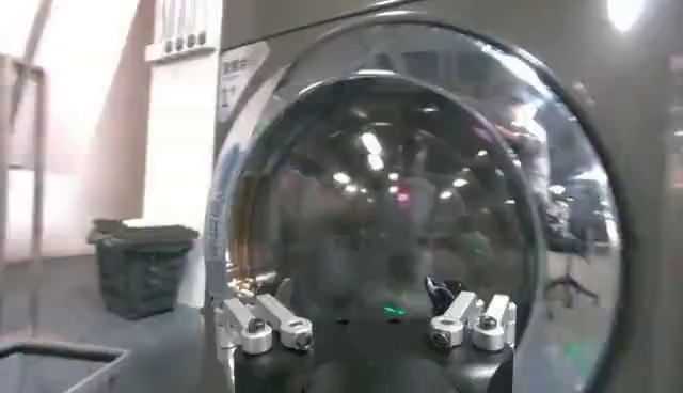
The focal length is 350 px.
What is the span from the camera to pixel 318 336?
0.14 meters

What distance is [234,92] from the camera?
1.820ft

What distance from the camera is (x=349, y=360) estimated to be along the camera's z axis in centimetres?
12.7

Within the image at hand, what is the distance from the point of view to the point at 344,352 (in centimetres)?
13.1

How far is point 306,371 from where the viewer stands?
12.2cm

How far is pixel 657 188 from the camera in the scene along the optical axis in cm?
31.2

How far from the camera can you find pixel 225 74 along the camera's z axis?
56.6cm
